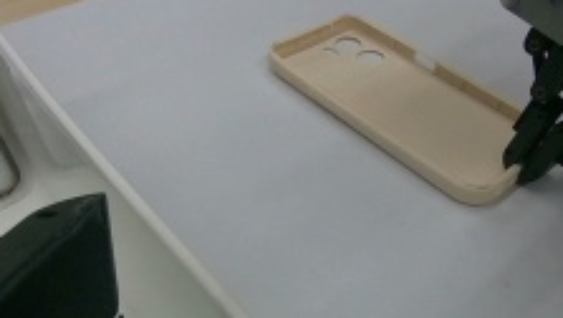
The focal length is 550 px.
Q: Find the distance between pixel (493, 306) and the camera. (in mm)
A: Roughly 220 millimetres from the viewpoint.
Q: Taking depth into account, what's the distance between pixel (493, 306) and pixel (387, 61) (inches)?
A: Around 7.3 inches.
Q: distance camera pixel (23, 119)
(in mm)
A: Approximately 223 millimetres.
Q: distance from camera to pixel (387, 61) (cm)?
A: Somewhere near 35.6 centimetres.
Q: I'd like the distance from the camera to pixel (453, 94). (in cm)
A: Around 33.1 centimetres.
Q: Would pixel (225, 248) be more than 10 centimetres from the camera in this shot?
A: yes
